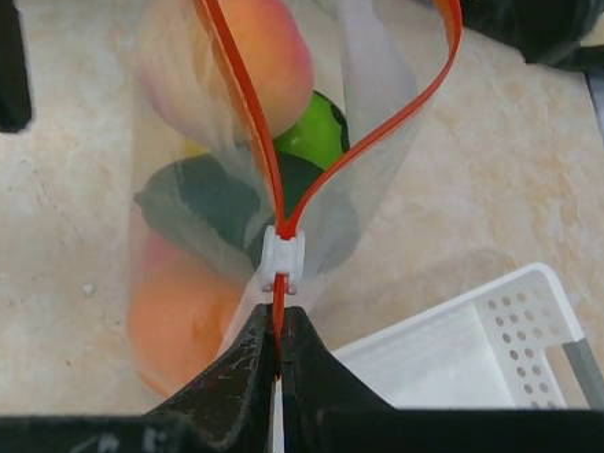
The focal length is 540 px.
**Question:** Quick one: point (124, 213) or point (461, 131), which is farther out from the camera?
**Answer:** My answer is point (461, 131).

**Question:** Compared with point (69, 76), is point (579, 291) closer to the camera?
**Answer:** no

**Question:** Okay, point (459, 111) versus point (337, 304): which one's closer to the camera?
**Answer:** That would be point (337, 304).

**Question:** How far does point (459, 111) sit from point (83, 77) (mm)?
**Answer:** That's roughly 339 millimetres.

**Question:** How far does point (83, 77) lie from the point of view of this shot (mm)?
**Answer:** Looks like 391 millimetres.

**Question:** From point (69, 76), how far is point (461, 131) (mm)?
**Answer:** Just about 347 millimetres.

